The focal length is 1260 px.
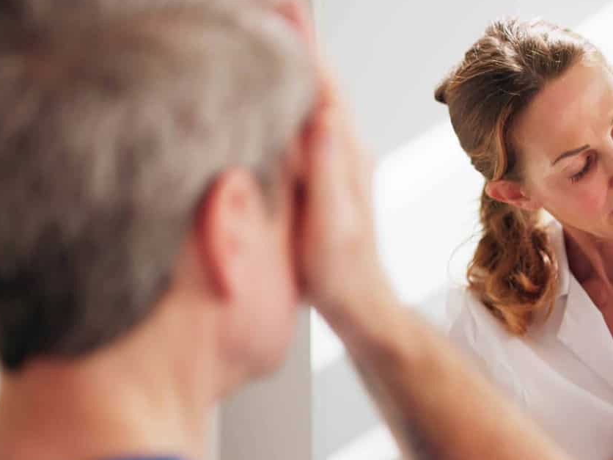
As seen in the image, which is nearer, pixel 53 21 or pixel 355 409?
pixel 53 21

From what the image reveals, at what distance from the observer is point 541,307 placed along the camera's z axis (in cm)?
154

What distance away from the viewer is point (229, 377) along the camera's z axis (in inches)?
24.8

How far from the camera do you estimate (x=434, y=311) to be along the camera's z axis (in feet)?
6.99

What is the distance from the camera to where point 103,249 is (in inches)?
22.5

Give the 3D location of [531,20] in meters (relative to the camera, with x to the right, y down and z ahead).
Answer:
(0.27, -0.25, 1.49)

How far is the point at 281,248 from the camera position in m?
0.62

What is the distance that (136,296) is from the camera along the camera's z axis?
0.58 m

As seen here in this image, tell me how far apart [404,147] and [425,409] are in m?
1.39

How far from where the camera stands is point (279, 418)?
199 cm

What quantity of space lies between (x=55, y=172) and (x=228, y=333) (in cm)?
11

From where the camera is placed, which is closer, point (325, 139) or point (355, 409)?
point (325, 139)

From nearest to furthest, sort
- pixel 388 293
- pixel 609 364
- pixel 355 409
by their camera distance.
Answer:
1. pixel 388 293
2. pixel 609 364
3. pixel 355 409

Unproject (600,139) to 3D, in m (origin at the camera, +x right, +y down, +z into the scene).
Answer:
(0.34, -0.11, 1.44)

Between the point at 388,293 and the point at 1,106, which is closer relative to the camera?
the point at 1,106

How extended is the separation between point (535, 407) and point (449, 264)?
0.59 meters

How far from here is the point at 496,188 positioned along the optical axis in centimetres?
155

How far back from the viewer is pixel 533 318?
61.0 inches

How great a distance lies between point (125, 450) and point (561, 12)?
1.82 m

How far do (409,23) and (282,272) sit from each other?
56.6 inches

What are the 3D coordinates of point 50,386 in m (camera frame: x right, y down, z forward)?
(-0.12, 0.07, 0.61)

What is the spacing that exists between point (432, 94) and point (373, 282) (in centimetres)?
141

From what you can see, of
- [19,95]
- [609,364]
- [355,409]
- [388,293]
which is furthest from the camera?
[355,409]
